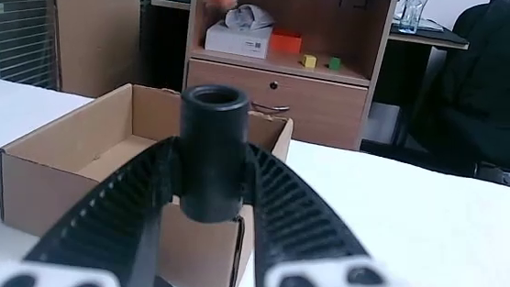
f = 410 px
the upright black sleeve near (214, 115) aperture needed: 2.0 cm
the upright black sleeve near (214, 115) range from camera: 12.3 cm
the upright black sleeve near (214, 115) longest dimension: 4.5 cm
